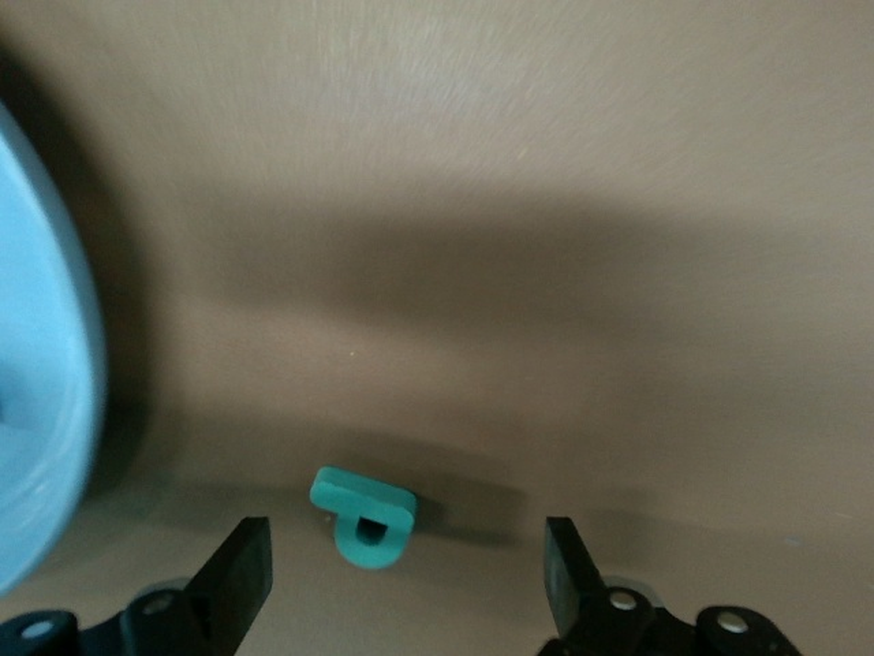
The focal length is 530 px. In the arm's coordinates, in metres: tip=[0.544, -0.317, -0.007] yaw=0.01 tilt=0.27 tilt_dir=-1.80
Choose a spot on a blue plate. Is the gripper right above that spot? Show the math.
Blue plate: at (52, 361)
Going straight down, the gripper lands at: (407, 534)
Error right in the picture ≈ -0.089 m
Error up in the picture ≈ 0.063 m
Picture right, in the arm's axes = (cos(yaw), sin(yaw)) = (cos(0.01), sin(0.01)) = (1.000, 0.010)
Picture up, in the arm's axes = (-sin(yaw), cos(yaw)) = (-0.010, 1.000)
Move = error right * picture right + error up * picture up = -0.089 * (1.000, 0.010) + 0.063 * (-0.010, 1.000) = (-0.090, 0.062) m
Target = tip + move = (0.544, -0.317) + (-0.090, 0.062) = (0.454, -0.255) m
Distance to move = sqrt((-0.090)^2 + 0.062^2) = 0.109 m
Lined up (within 0.02 m)? 0.109 >= 0.02, so no
